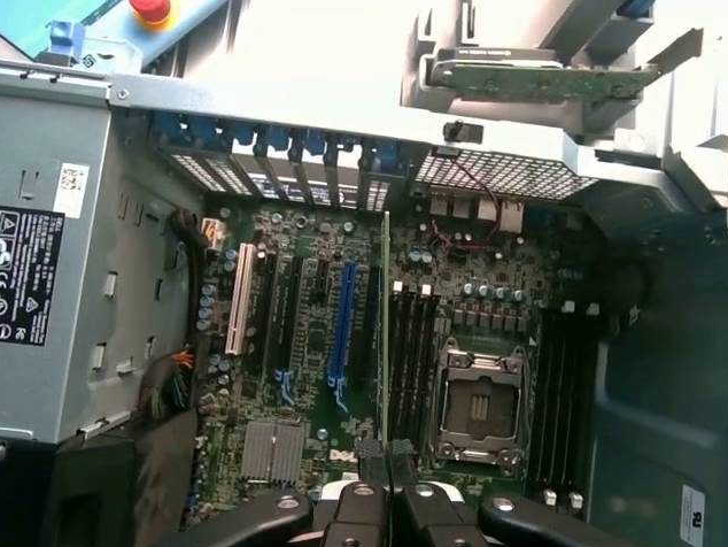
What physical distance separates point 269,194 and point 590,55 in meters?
0.31

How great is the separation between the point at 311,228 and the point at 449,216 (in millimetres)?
112

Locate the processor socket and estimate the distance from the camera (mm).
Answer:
(479, 395), 358 mm

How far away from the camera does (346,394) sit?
14.09 inches

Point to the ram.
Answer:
(386,332)

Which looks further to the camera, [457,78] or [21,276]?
[457,78]

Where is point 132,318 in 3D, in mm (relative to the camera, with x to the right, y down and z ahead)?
(-140, 27, 271)

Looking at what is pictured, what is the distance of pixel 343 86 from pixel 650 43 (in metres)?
0.29

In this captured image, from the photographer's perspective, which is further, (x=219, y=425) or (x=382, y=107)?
(x=219, y=425)

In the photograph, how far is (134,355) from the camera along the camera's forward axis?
0.28 meters

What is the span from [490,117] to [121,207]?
0.31 m

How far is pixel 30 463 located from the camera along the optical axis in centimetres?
20.4

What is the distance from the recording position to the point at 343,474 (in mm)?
349

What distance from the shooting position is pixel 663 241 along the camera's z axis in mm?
296

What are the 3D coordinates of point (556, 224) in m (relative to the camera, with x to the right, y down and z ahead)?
(0.159, -0.040, 0.374)

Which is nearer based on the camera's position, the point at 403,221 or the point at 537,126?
the point at 537,126

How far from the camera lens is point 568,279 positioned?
371 millimetres

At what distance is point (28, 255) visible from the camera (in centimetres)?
21.5

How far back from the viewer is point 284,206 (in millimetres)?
370
